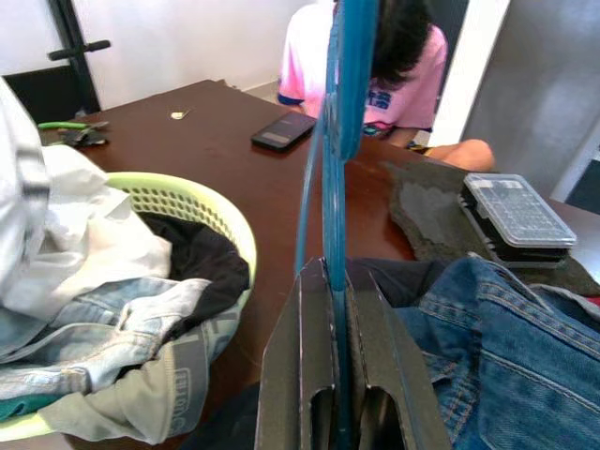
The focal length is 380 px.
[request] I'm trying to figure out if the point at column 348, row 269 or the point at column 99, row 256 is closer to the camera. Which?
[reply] The closer one is the point at column 348, row 269.
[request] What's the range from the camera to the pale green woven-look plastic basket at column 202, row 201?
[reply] 44.4 cm.
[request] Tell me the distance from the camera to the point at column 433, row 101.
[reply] 100.3 cm.
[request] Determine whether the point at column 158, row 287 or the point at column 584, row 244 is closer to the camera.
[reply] The closer one is the point at column 158, row 287.
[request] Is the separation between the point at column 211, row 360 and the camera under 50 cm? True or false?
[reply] true
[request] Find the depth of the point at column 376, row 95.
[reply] Around 96.2 cm.
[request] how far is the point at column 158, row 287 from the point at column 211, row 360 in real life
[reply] approx 10.6 cm
